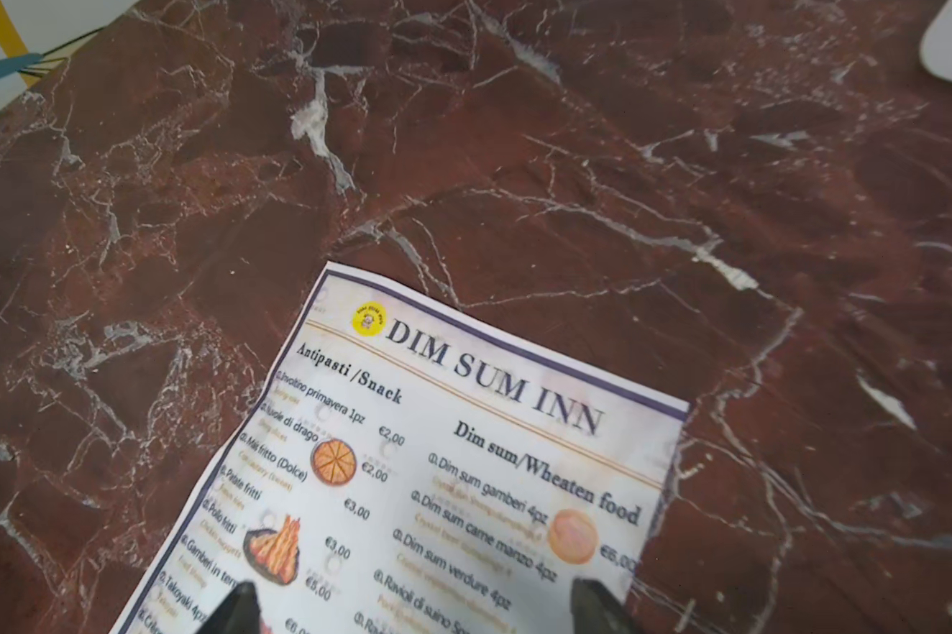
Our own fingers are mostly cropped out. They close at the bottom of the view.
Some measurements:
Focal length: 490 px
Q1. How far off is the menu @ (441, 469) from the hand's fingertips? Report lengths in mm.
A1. 67

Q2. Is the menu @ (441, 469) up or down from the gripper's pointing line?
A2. down

